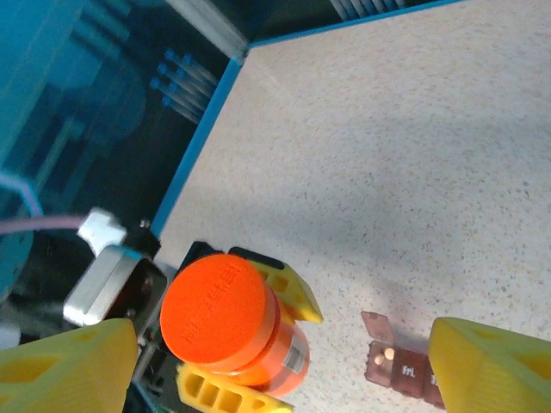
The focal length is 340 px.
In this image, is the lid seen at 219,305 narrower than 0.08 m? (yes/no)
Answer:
Yes
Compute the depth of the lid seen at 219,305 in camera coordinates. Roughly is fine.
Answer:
14 cm
